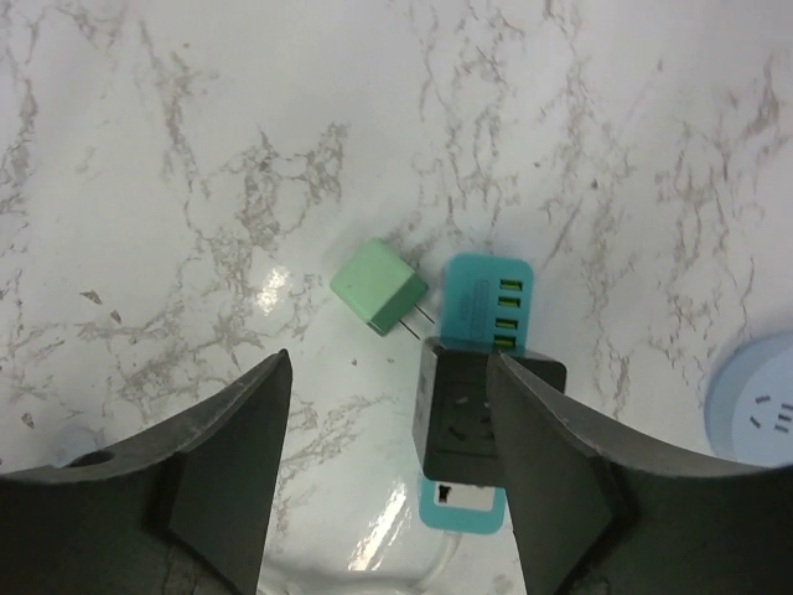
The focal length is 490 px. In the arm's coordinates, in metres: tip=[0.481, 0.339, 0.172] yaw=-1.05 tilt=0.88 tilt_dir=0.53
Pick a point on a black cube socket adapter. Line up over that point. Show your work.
Black cube socket adapter: pixel (452, 428)
Spot straight below the gripper: (395, 335)
Gap right in the image ≈ 0.027 m
Gap up in the image ≈ -0.036 m
Image right, in the arm's axes = (cos(yaw), sin(yaw)) = (cos(-1.05), sin(-1.05)) = (0.498, -0.867)
Image up, in the arm's axes = (-sin(yaw), cos(yaw)) = (0.867, 0.498)
Move = gap right · image right + gap up · image up = 0.027 · (0.498, -0.867) + (-0.036) · (0.867, 0.498) = (-0.018, -0.041) m
Target = tip + move = (0.481, 0.339) + (-0.018, -0.041) = (0.463, 0.298) m
Length of the move = √((-0.018)² + (-0.041)²) = 0.045 m
Lined up before the move (within 0.02 m)? 0.045 ≥ 0.02, so no
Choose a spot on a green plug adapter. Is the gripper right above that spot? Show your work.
Green plug adapter: pixel (376, 284)
Spot straight below the gripper: (395, 335)
Gap right in the image ≈ -0.010 m
Gap up in the image ≈ 0.030 m
Image right, in the arm's axes = (cos(yaw), sin(yaw)) = (cos(-1.05), sin(-1.05)) = (0.498, -0.867)
Image up, in the arm's axes = (-sin(yaw), cos(yaw)) = (0.867, 0.498)
Move = gap right · image right + gap up · image up = -0.010 · (0.498, -0.867) + 0.030 · (0.867, 0.498) = (0.021, 0.024) m
Target = tip + move = (0.481, 0.339) + (0.021, 0.024) = (0.502, 0.363) m
Length of the move = √(0.021² + 0.024²) = 0.032 m
Lined up (within 0.02 m)? 0.032 ≥ 0.02, so no
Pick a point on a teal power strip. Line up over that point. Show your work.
Teal power strip: pixel (486, 309)
Spot straight below the gripper: (395, 335)
Gap right in the image ≈ 0.051 m
Gap up in the image ≈ 0.015 m
Image right, in the arm's axes = (cos(yaw), sin(yaw)) = (cos(-1.05), sin(-1.05)) = (0.498, -0.867)
Image up, in the arm's axes = (-sin(yaw), cos(yaw)) = (0.867, 0.498)
Move = gap right · image right + gap up · image up = 0.051 · (0.498, -0.867) + 0.015 · (0.867, 0.498) = (0.038, -0.037) m
Target = tip + move = (0.481, 0.339) + (0.038, -0.037) = (0.519, 0.302) m
Length of the move = √(0.038² + (-0.037)²) = 0.053 m
Lined up before the move (within 0.02 m)? 0.053 ≥ 0.02, so no
